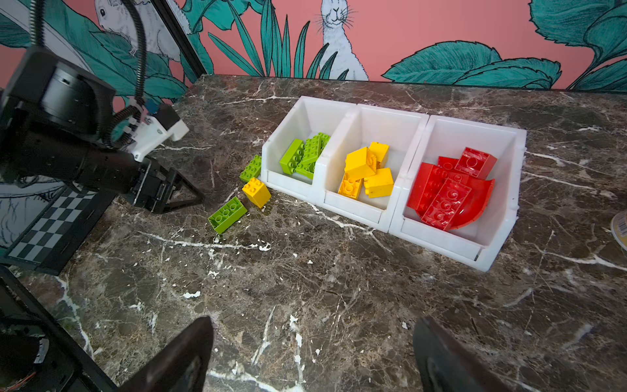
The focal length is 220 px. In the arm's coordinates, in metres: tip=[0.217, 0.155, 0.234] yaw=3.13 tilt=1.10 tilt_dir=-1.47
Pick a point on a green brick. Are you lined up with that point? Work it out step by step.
Green brick: at (233, 210)
Where the gripper would land if lowered straight down: (347, 356)
Error right in the picture: about -0.184 m
Error up in the picture: about 0.214 m
Picture right, in the arm's axes = (cos(yaw), sin(yaw)) = (cos(3.13), sin(3.13)) = (-1.000, 0.012)
Picture up, in the arm's axes = (-sin(yaw), cos(yaw)) = (-0.012, -1.000)
Move = error right * picture right + error up * picture up = -0.184 * (-1.000, 0.012) + 0.214 * (-0.012, -1.000) = (0.181, -0.216) m
Goal = tip + move = (0.217, 0.155) + (0.181, -0.216) = (0.398, -0.061) m
Distance to move = sqrt(0.181^2 + (-0.216)^2) = 0.282 m
Lined up (within 0.02 m)? 0.282 >= 0.02, so no
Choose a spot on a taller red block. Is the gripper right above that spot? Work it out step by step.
Taller red block: at (475, 164)
Where the gripper would land if lowered straight down: (347, 356)
Error right in the picture: about 0.201 m
Error up in the picture: about 0.199 m
Picture right, in the arm's axes = (cos(yaw), sin(yaw)) = (cos(3.13), sin(3.13)) = (-1.000, 0.012)
Picture up, in the arm's axes = (-sin(yaw), cos(yaw)) = (-0.012, -1.000)
Move = error right * picture right + error up * picture up = 0.201 * (-1.000, 0.012) + 0.199 * (-0.012, -1.000) = (-0.203, -0.197) m
Goal = tip + move = (0.217, 0.155) + (-0.203, -0.197) = (0.014, -0.042) m
Distance to move = sqrt((-0.203)^2 + (-0.197)^2) = 0.283 m
Lined up (within 0.02 m)? 0.283 >= 0.02, so no
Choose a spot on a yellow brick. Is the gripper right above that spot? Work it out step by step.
Yellow brick: at (255, 189)
Where the gripper would land if lowered straight down: (347, 356)
Error right in the picture: about -0.135 m
Error up in the picture: about 0.232 m
Picture right, in the arm's axes = (cos(yaw), sin(yaw)) = (cos(3.13), sin(3.13)) = (-1.000, 0.012)
Picture up, in the arm's axes = (-sin(yaw), cos(yaw)) = (-0.012, -1.000)
Move = error right * picture right + error up * picture up = -0.135 * (-1.000, 0.012) + 0.232 * (-0.012, -1.000) = (0.132, -0.234) m
Goal = tip + move = (0.217, 0.155) + (0.132, -0.234) = (0.349, -0.079) m
Distance to move = sqrt(0.132^2 + (-0.234)^2) = 0.269 m
Lined up (within 0.02 m)? 0.269 >= 0.02, so no
